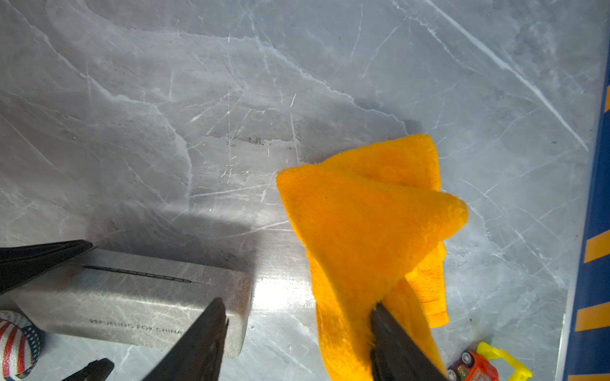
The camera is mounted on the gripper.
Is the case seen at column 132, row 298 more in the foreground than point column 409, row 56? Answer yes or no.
Yes

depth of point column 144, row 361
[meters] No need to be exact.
0.21 meters

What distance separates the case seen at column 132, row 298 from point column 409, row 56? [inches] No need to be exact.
11 inches

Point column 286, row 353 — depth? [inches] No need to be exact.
9 inches

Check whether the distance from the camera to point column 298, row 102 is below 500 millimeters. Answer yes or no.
Yes

